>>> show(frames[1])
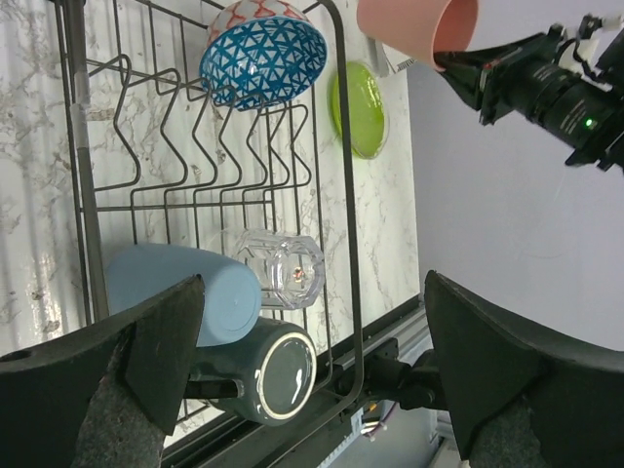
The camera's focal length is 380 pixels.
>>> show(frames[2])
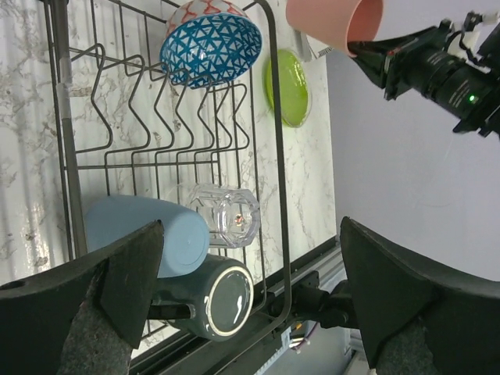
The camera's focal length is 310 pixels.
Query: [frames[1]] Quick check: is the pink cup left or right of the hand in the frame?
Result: right
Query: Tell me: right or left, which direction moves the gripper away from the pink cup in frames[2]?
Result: left
